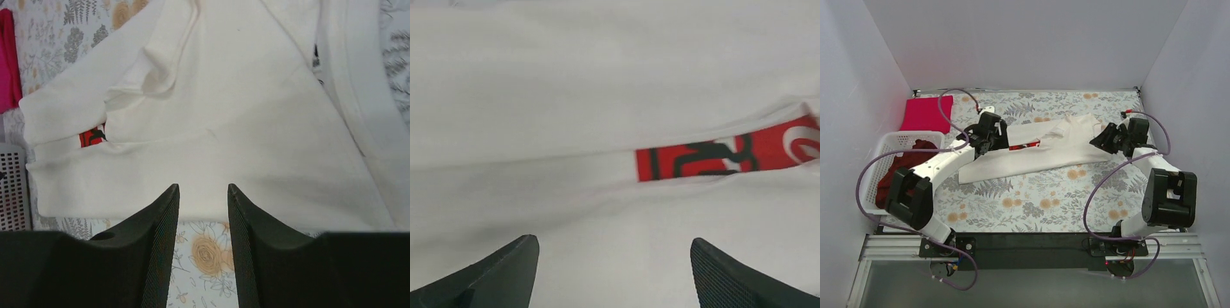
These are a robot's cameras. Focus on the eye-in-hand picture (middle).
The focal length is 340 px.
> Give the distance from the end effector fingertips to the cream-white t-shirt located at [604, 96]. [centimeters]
Distance is 13.7 cm.
